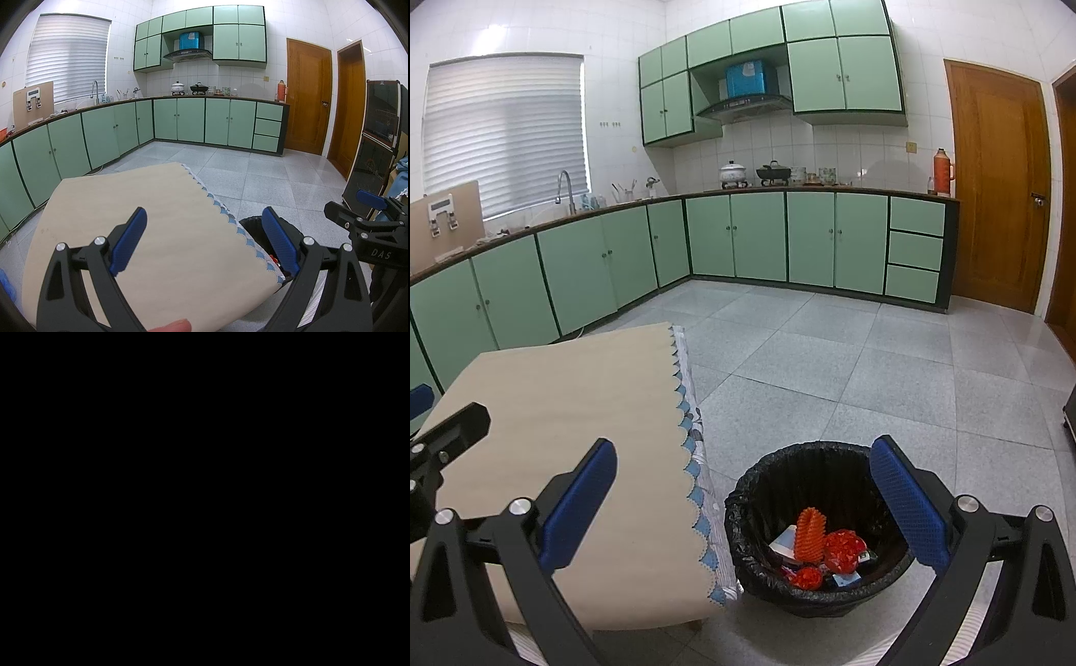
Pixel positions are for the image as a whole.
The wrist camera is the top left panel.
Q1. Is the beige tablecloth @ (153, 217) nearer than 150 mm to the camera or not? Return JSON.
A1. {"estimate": false}

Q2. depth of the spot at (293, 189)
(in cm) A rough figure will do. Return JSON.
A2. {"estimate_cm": 140}

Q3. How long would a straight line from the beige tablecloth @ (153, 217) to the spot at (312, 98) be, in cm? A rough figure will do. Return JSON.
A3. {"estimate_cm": 295}

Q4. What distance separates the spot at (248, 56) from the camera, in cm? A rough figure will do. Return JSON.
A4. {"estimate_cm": 178}

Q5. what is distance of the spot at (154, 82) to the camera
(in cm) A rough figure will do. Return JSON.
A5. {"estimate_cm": 282}

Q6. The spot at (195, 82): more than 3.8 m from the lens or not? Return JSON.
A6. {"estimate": false}

